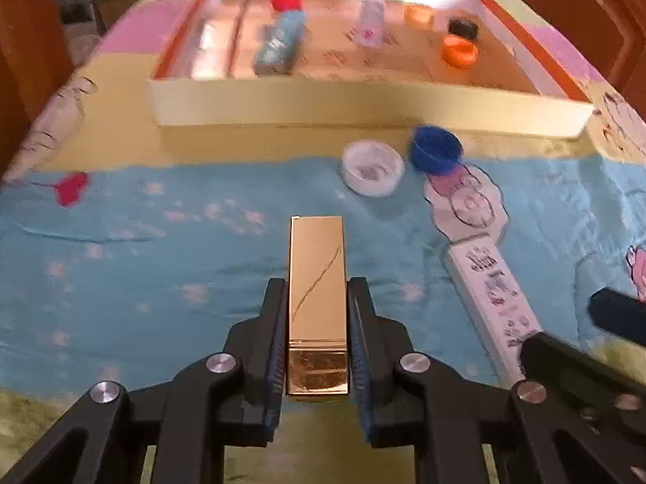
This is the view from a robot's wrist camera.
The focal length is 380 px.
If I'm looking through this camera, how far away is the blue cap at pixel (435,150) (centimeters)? about 21.0 centimeters
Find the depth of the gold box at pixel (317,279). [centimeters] about 11.5 centimeters
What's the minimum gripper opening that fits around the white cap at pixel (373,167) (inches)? about 1.3 inches
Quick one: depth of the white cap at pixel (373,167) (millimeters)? about 196 millimeters
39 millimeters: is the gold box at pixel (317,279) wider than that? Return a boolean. false
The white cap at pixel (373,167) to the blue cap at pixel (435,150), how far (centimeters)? about 4.2 centimeters
